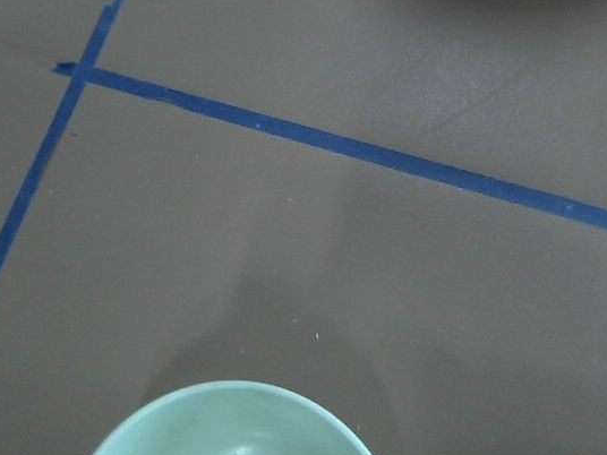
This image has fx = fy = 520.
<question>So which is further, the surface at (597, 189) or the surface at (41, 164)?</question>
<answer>the surface at (41, 164)</answer>
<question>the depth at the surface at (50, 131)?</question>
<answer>30.5 cm</answer>
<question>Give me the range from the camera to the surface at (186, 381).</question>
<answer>26.5 cm</answer>
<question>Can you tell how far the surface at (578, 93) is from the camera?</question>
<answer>27.3 cm</answer>
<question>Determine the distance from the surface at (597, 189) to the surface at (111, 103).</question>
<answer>26.7 cm</answer>
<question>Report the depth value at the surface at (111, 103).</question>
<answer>30.4 cm</answer>
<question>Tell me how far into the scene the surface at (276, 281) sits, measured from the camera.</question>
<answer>27.0 cm</answer>
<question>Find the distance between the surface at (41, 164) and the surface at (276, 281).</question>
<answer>15.2 cm</answer>
